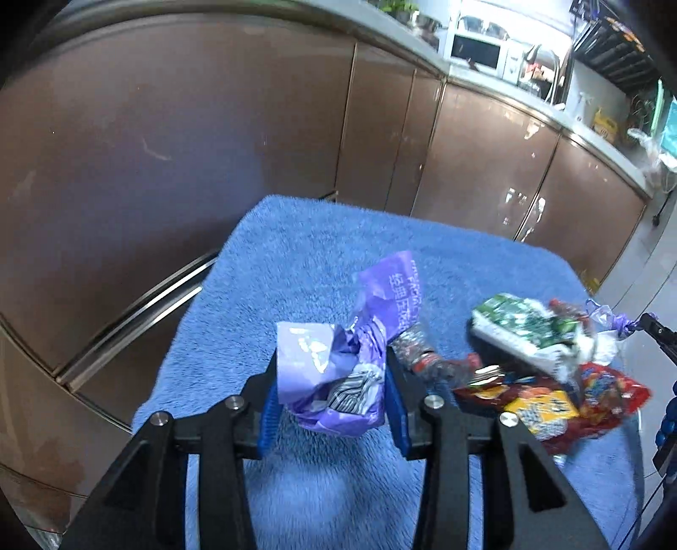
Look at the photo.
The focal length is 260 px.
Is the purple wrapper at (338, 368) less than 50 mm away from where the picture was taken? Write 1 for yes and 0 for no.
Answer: 0
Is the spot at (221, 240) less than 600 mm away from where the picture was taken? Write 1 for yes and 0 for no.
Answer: 1
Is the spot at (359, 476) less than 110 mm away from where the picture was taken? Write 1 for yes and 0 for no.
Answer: 0
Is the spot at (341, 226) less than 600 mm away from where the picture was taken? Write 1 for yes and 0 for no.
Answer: 1
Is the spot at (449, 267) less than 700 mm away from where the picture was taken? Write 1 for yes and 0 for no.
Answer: 1
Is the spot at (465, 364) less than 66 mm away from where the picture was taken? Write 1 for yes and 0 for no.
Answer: 0
